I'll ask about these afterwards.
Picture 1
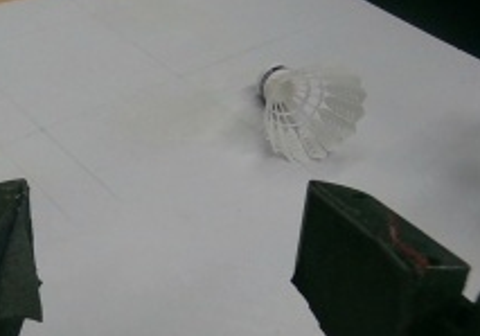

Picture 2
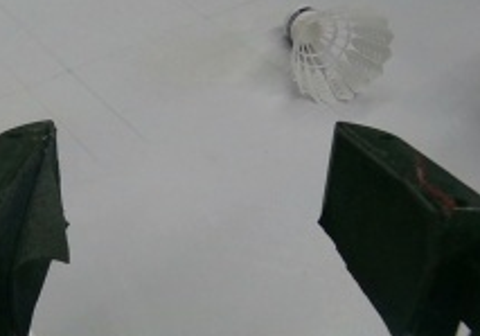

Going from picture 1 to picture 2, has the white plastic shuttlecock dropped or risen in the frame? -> Risen.
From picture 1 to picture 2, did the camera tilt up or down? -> Down.
